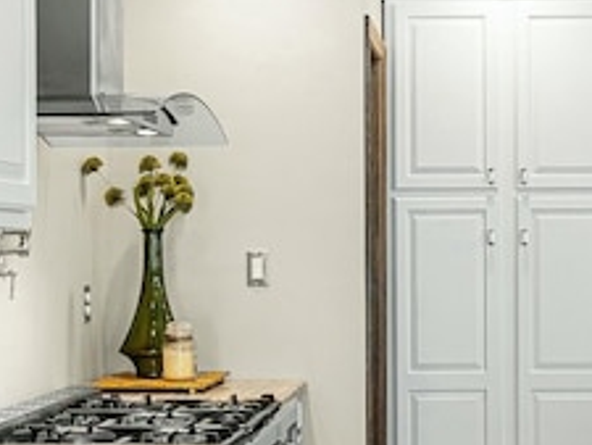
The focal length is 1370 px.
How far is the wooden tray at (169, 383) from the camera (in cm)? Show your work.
Edge pixels: (94, 385), (225, 381)
Real size ~ 38.0 cm
Apparent size = sqrt((225 - 94)**2 + (385 - 381)**2) = 131 px
Depth = focal length * real size / apparent size = 1370 * 38.0 / 131 = 397.4 cm
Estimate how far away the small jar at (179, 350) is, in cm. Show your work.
Edge pixels: (180, 320), (180, 381)
Real size ~ 18.0 cm
Apparent size = 381 - 320 = 61 px
Depth = focal length * real size / apparent size = 1370 * 18.0 / 61 = 404.3 cm
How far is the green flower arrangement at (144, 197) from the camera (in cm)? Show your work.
Edge pixels: (80, 176), (189, 176)
Real size ~ 33.7 cm
Apparent size = 189 - 80 = 109 px
Depth = focal length * real size / apparent size = 1370 * 33.7 / 109 = 423.6 cm
